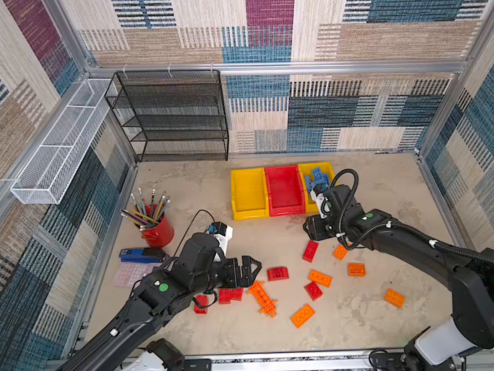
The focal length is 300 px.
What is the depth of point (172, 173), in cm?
118.5
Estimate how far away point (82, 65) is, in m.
0.924
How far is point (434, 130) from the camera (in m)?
1.172
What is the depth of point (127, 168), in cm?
125.7
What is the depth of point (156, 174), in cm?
119.0
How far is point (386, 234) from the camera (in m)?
0.595
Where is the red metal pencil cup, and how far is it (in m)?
(157, 237), 0.913 m
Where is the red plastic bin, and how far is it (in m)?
(289, 190), 1.132 m
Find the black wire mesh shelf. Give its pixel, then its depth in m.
(163, 116), 1.124 m
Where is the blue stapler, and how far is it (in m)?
(126, 255), 0.924 m
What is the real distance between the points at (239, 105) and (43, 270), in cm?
76.3
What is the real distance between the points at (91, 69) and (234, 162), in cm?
56.7
